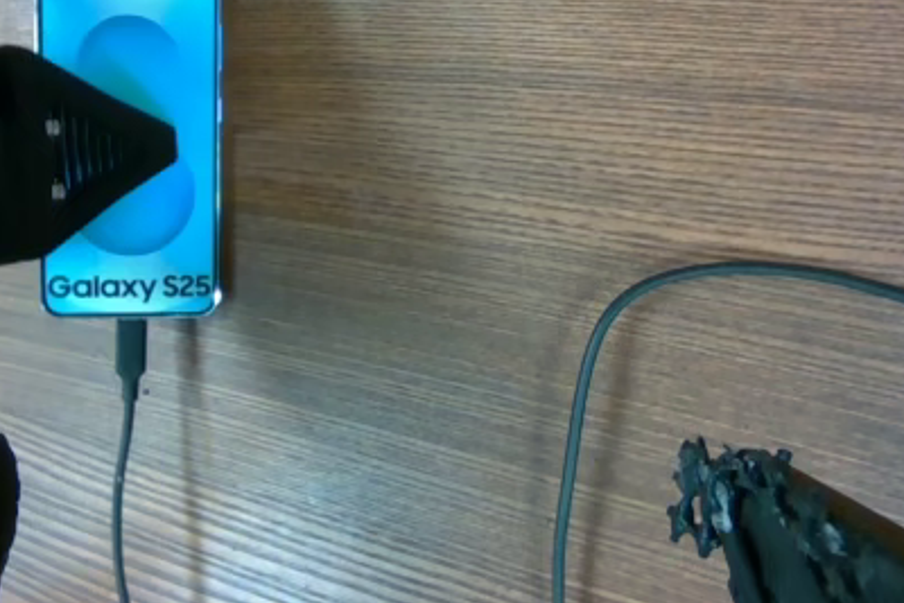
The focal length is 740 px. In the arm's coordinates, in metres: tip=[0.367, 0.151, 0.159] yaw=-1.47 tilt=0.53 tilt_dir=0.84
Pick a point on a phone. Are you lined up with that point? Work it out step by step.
Phone: at (129, 3)
Going straight down, the gripper lands at: (552, 295)
Gap right in the picture: about -0.151 m
Gap up in the picture: about 0.105 m
Picture right, in the arm's axes = (cos(yaw), sin(yaw)) = (cos(-1.47), sin(-1.47)) = (0.101, -0.995)
Picture up, in the arm's axes = (-sin(yaw), cos(yaw)) = (0.995, 0.101)
Move = gap right * picture right + gap up * picture up = -0.151 * (0.101, -0.995) + 0.105 * (0.995, 0.101) = (0.089, 0.161) m
New position = tip + move = (0.367, 0.151) + (0.089, 0.161) = (0.456, 0.312) m
Distance to move = sqrt(0.089^2 + 0.161^2) = 0.184 m
Lined up (within 0.02 m)? 0.184 >= 0.02, so no
